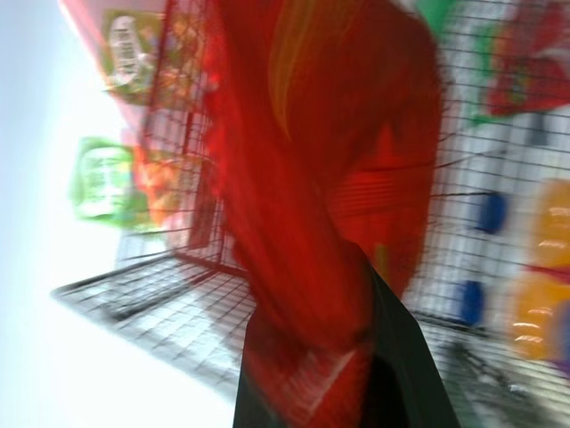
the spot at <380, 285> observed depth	72 mm
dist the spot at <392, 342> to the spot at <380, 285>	12 mm
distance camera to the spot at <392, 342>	63 mm
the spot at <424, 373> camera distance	61 mm
